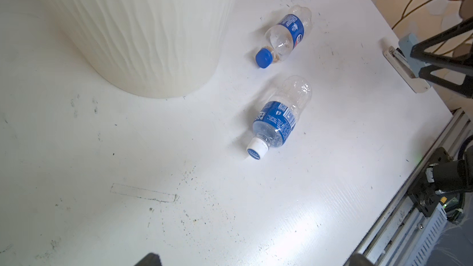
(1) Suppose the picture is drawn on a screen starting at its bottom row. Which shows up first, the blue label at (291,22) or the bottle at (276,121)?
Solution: the bottle
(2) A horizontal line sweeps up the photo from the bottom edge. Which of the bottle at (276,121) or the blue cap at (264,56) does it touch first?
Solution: the bottle
